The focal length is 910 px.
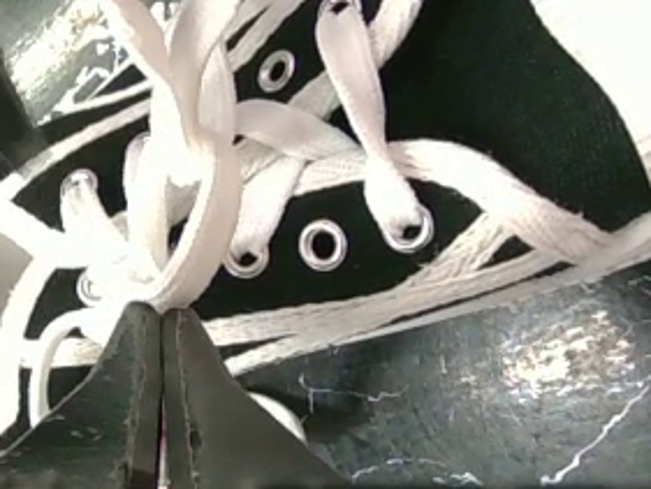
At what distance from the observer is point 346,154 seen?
0.525ft

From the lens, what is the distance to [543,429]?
20.4cm

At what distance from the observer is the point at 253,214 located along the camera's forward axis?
16.3 centimetres

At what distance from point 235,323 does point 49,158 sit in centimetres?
5.2

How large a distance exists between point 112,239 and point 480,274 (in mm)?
66

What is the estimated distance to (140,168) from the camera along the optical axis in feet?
0.543

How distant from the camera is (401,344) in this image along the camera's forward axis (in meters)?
0.220

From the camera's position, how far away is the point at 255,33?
0.176 metres

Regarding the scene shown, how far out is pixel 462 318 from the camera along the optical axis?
211 millimetres

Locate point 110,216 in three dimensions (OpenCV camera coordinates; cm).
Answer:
(-4.1, -0.5, 16.9)

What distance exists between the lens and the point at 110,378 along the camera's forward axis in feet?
0.343

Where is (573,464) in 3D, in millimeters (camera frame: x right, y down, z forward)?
(50, 45, 201)

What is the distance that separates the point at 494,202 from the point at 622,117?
22 mm

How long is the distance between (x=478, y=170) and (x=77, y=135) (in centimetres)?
8.1

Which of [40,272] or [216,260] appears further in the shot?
[40,272]

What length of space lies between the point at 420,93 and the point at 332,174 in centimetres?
2.0

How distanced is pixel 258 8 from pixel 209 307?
2.34 inches

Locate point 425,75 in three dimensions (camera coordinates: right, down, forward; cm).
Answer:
(1.7, -2.9, 15.9)

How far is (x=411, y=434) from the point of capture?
0.728 ft
